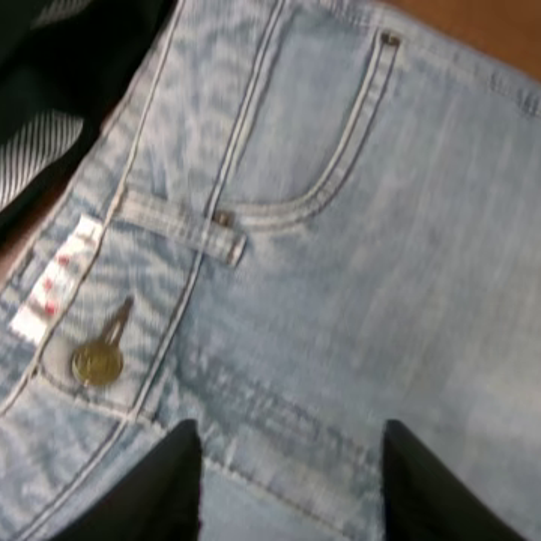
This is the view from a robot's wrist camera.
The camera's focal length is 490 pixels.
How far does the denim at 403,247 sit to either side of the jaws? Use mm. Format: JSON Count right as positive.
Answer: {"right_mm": 50}
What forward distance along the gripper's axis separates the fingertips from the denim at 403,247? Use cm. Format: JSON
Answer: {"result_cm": 13.7}
